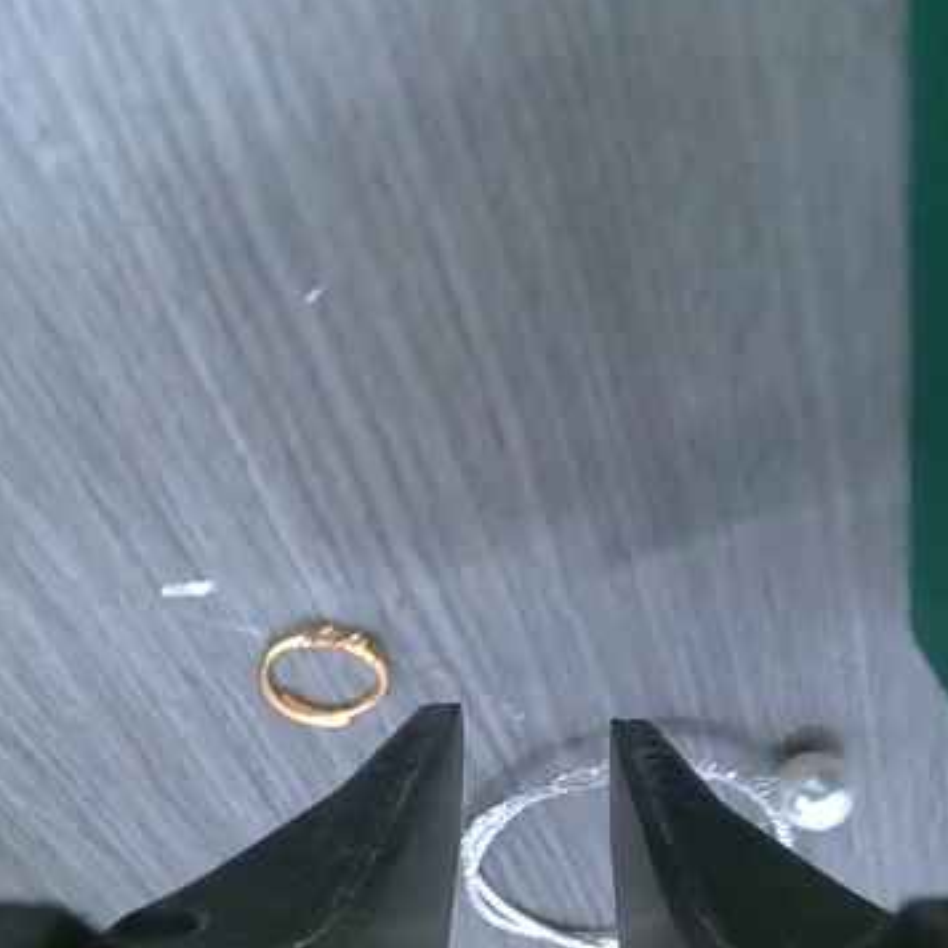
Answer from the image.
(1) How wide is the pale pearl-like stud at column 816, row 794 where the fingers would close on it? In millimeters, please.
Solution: 15 mm.
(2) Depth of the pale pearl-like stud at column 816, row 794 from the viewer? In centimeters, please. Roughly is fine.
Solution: 20 cm.
